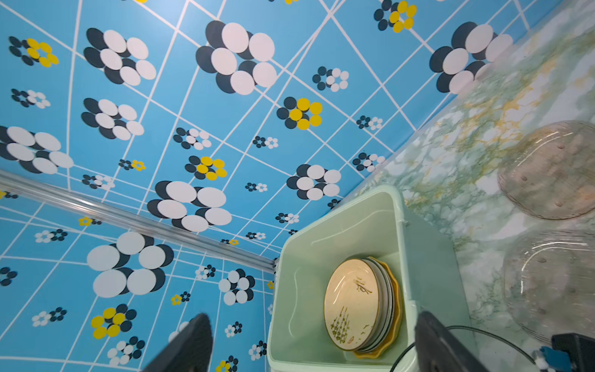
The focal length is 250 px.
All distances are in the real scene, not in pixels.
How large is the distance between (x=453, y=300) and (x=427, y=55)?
1.630 ft

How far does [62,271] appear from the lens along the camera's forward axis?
71.6cm

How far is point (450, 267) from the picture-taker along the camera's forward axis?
0.428 m

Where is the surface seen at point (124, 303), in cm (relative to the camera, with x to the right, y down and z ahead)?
(-50.2, 31.8, 75.6)

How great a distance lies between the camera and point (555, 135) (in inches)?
15.76

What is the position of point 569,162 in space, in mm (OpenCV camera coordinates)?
(414, -33, 372)

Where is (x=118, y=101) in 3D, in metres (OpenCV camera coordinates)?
(-0.440, -0.196, 0.636)

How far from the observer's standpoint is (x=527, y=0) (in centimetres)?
51.4

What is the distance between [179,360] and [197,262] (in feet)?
3.070

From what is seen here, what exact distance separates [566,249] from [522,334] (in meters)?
0.125

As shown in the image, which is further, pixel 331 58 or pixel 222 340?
pixel 222 340

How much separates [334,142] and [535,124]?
1.427ft

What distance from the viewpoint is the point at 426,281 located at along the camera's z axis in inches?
14.29

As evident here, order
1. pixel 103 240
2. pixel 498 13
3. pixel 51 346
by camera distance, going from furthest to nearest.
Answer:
pixel 103 240, pixel 51 346, pixel 498 13

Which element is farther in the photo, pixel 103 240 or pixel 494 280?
pixel 103 240

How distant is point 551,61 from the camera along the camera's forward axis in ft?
1.475

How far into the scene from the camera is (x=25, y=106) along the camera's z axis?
638 mm

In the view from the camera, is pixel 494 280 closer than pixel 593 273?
No

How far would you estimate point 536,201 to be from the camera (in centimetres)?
38.9

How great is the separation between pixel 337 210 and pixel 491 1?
0.524 meters

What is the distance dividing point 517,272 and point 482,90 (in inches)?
14.56

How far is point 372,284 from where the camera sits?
53.1 cm

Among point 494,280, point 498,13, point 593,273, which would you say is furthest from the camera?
point 498,13
